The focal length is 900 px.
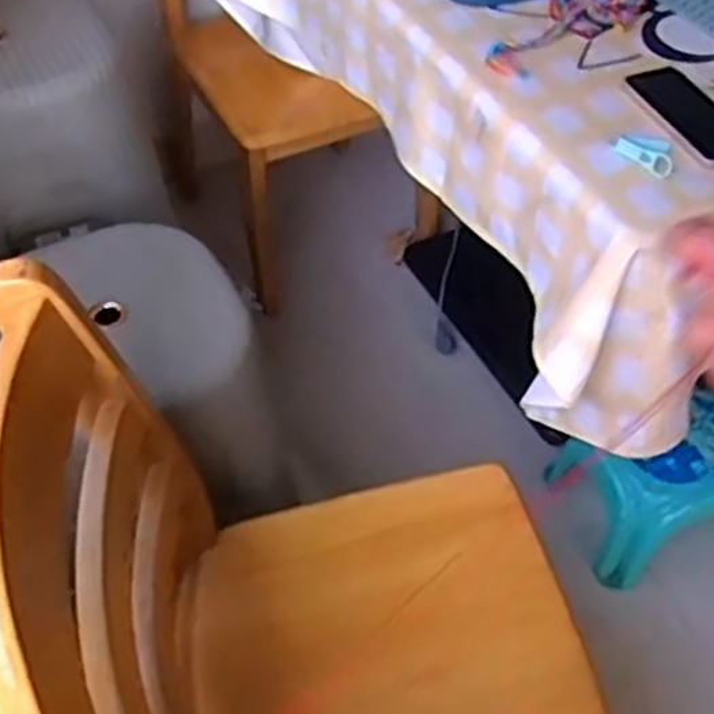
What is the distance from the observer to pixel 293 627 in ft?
3.196

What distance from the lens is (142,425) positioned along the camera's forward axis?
2.688ft

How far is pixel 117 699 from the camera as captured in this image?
2.064ft

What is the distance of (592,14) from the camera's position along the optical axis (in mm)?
1133

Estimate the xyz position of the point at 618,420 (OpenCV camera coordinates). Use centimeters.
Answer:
(31.3, 7.7, 105.9)

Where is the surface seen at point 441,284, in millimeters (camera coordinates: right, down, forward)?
(173, -147, 1830)

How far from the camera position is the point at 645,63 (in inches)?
42.37

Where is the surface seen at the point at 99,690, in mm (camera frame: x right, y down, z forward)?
(-174, 227, 619)

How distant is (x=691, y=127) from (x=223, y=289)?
1.861 ft

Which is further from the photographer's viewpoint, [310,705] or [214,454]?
[214,454]

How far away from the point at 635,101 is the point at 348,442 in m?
1.037

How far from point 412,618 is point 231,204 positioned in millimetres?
1213

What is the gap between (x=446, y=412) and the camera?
1.816 metres

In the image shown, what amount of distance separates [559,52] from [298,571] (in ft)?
2.232

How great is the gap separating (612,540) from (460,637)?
1.875ft

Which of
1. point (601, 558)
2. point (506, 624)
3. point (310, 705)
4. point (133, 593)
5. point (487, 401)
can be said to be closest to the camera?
point (133, 593)

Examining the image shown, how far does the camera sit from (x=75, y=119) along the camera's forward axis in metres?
1.151

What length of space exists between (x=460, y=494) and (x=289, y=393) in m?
0.799

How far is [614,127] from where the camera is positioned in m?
0.976

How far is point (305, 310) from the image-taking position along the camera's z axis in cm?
186.3

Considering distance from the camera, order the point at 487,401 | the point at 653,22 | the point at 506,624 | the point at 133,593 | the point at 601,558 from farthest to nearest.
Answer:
the point at 487,401 > the point at 601,558 > the point at 653,22 > the point at 506,624 > the point at 133,593

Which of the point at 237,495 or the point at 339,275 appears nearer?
the point at 237,495
